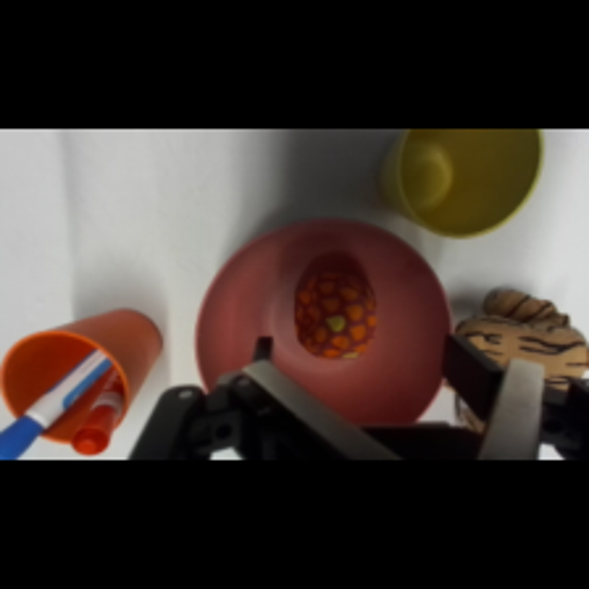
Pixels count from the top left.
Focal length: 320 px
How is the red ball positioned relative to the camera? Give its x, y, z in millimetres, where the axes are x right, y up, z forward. 28, -7, 222
